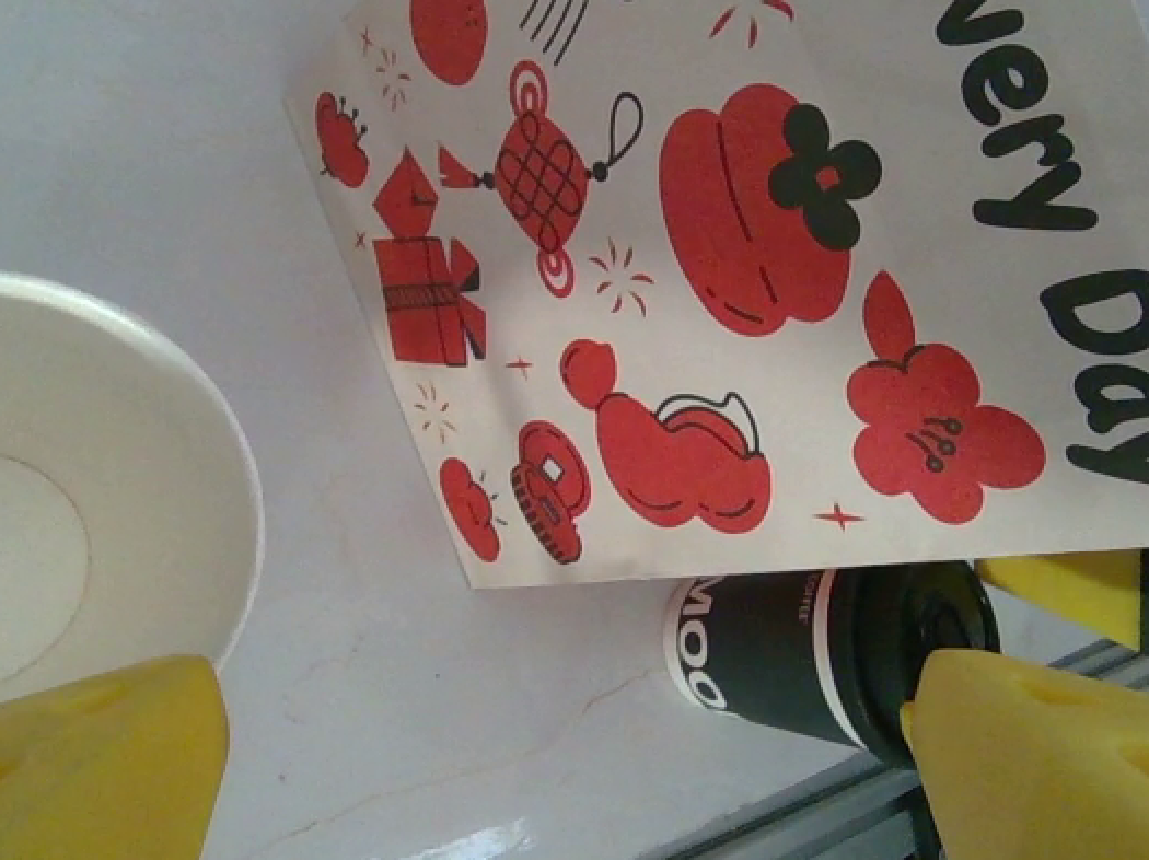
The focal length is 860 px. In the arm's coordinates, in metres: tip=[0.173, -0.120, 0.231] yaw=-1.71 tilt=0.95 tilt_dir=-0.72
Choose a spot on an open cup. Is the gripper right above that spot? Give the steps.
Open cup: at (7, 510)
Where the gripper would land: (134, 660)
Offset right in the image ≈ -0.041 m
Offset up in the image ≈ 0.041 m
Image right, in the arm's axes = (cos(yaw), sin(yaw)) = (cos(-1.71), sin(-1.71)) = (-0.139, -0.990)
Image up, in the arm's axes = (-sin(yaw), cos(yaw)) = (0.990, -0.139)
Move = offset right × image right + offset up × image up = -0.041 × (-0.139, -0.990) + 0.041 × (0.990, -0.139) = (0.046, 0.035) m
Target = tip + move = (0.173, -0.120) + (0.046, 0.035) = (0.219, -0.085) m
Length of the move = √(0.046² + 0.035²) = 0.058 m
Lined up (within 0.02 m)? 0.058 ≥ 0.02, so no
